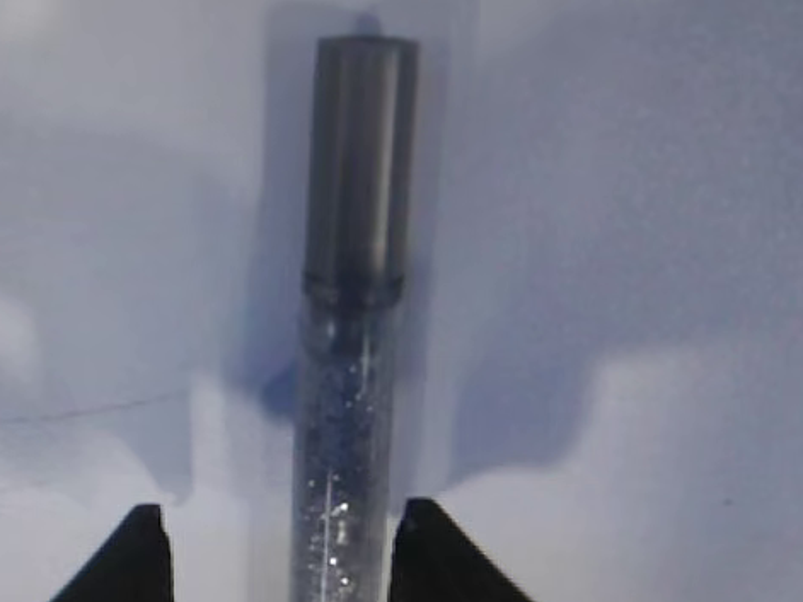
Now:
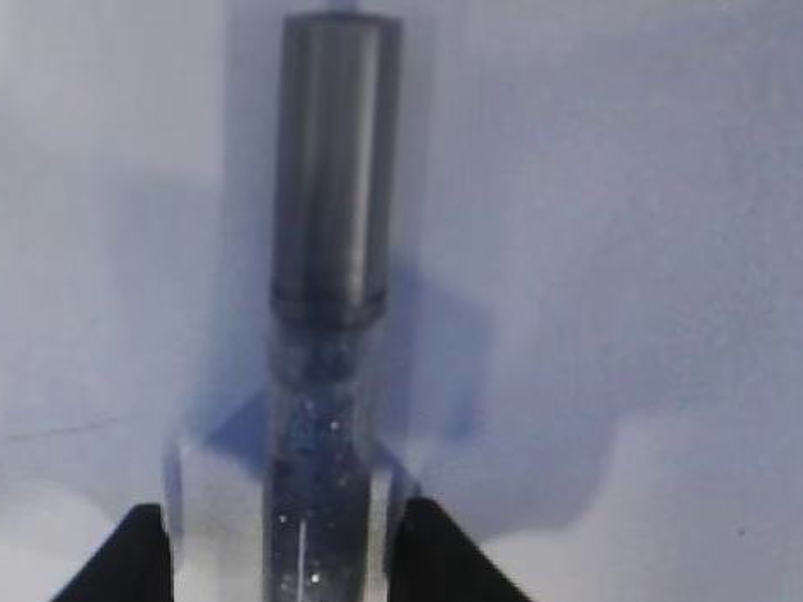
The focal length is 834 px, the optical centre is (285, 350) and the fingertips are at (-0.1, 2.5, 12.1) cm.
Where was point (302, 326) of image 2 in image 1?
[331, 307]
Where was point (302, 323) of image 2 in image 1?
[331, 304]
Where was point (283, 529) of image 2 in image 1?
[312, 492]
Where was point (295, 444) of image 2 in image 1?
[324, 413]
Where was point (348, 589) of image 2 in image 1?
[370, 550]
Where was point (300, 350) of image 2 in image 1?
[329, 328]
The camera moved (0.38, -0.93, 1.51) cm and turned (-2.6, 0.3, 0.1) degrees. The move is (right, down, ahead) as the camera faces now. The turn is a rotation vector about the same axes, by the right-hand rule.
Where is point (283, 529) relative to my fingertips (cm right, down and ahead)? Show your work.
Same point in image 1: (312, 492)
Lens distortion: small
Without the rotation = (312, 492) rotated by (2.6, -0.3, -0.1) degrees = (308, 453)
Parallax in y = 453 − 529 = -76 px
Pixels from centre = 453 − 350 = 103 px
Depth = (focal length × move down − pixels from centre × move ahead) ÷ parallax = (834 × (-0.93) − 103 × 1.51) ÷ (-76) = (-775.62 − 155.53) ÷ (-76) = -931.15 ÷ (-76) = 12.3 cm
Right of the camera = (x − centre x) × depth ÷ focal length = (283 − 285) × 12.3 ÷ 834 = 0.0 cm
Down from the camera = (y − centre y) × depth ÷ focal length = (529 − 350) × 12.3 ÷ 834 = 2.6 cm
Offset = (right, down, depth) − fingertips = (0.0, 2.6, 12.3) − (-0.1, 2.5, 12.1) = (0.1, 0.1, 0.2) cm
Is that point where the fingertips would close? yes
